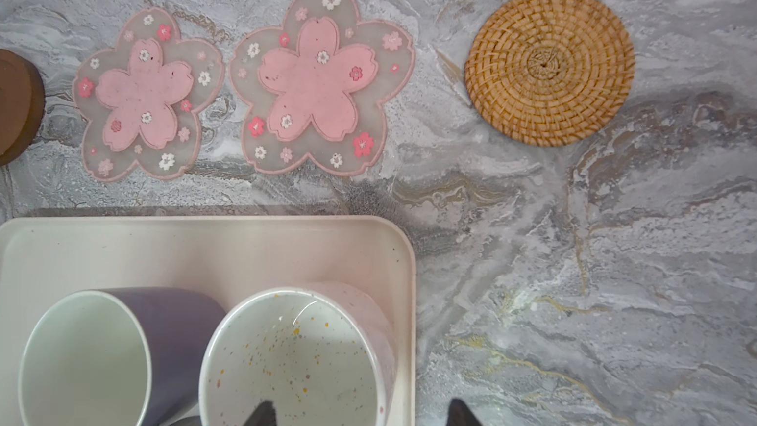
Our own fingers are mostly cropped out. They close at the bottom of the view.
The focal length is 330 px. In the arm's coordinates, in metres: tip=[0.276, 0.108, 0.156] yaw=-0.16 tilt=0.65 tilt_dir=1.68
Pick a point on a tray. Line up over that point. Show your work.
Tray: pixel (227, 257)
Going straight down, the gripper lands at: (377, 375)
Gap right in the picture ≈ -0.132 m
Gap up in the picture ≈ 0.056 m
Picture right, in the arm's axes = (cos(yaw), sin(yaw)) = (cos(-0.16), sin(-0.16)) = (0.987, -0.159)
Picture up, in the arm's axes = (-sin(yaw), cos(yaw)) = (0.159, 0.987)
Move = gap right × picture right + gap up × picture up = -0.132 × (0.987, -0.159) + 0.056 × (0.159, 0.987) = (-0.121, 0.076) m
Target = tip + move = (0.276, 0.108) + (-0.121, 0.076) = (0.155, 0.184) m
Distance to move = √((-0.121)² + 0.076²) = 0.143 m
Lined up before moving (within 0.02 m)? 0.143 ≥ 0.02, so no
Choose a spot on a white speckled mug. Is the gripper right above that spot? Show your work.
White speckled mug: pixel (302, 347)
Going straight down, the gripper lands at: (377, 375)
Gap right in the picture ≈ -0.065 m
Gap up in the picture ≈ -0.005 m (measured in the arm's xy plane; from this camera angle, the point appears above the landing spot)
Picture right, in the arm's axes = (cos(yaw), sin(yaw)) = (cos(-0.16), sin(-0.16)) = (0.987, -0.159)
Picture up, in the arm's axes = (-sin(yaw), cos(yaw)) = (0.159, 0.987)
Move = gap right × picture right + gap up × picture up = -0.065 × (0.987, -0.159) + (-0.005) × (0.159, 0.987) = (-0.065, 0.005) m
Target = tip + move = (0.276, 0.108) + (-0.065, 0.005) = (0.211, 0.113) m
Distance to move = √((-0.065)² + 0.005²) = 0.065 m
Lined up (within 0.02 m)? 0.065 ≥ 0.02, so no
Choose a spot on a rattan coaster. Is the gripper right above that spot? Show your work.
Rattan coaster: pixel (550, 61)
Going straight down, the gripper lands at: (377, 375)
Gap right in the picture ≈ 0.114 m
Gap up in the picture ≈ 0.180 m
Picture right, in the arm's axes = (cos(yaw), sin(yaw)) = (cos(-0.16), sin(-0.16)) = (0.987, -0.159)
Picture up, in the arm's axes = (-sin(yaw), cos(yaw)) = (0.159, 0.987)
Move = gap right × picture right + gap up × picture up = 0.114 × (0.987, -0.159) + 0.180 × (0.159, 0.987) = (0.141, 0.160) m
Target = tip + move = (0.276, 0.108) + (0.141, 0.160) = (0.417, 0.268) m
Distance to move = √(0.141² + 0.160²) = 0.213 m
Lined up (within 0.02 m)? 0.213 ≥ 0.02, so no
